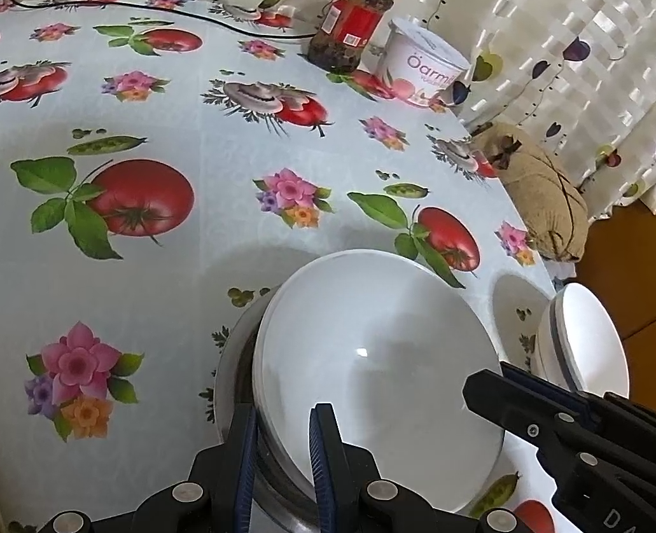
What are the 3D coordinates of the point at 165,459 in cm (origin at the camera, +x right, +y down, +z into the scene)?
(-7.1, 8.5, 14.7)

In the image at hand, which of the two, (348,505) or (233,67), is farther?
(233,67)

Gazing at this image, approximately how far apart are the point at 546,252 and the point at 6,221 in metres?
0.743

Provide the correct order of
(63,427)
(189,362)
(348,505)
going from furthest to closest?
(189,362) → (63,427) → (348,505)

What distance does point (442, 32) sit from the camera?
20.20 inches

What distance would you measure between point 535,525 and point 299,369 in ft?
0.727

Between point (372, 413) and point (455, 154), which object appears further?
point (455, 154)

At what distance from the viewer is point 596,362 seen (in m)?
0.281

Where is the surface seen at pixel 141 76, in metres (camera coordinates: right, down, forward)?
(-0.158, -0.177, 0.293)

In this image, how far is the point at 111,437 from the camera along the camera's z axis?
0.465ft

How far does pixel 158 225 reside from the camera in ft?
0.704

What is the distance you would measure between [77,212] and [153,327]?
0.089 m

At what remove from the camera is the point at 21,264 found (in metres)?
0.164

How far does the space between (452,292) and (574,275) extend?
915mm

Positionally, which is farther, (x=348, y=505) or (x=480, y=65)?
(x=480, y=65)

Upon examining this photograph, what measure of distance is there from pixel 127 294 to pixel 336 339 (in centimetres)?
10.9

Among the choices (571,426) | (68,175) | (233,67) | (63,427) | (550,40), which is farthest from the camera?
(550,40)

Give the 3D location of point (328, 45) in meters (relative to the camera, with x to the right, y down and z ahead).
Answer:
(0.008, -0.260, 0.408)

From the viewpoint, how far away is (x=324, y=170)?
30.7 cm

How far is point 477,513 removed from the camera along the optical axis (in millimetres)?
195

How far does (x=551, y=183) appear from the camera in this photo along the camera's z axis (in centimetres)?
62.7

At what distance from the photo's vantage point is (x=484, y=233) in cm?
36.3

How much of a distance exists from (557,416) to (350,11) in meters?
0.423
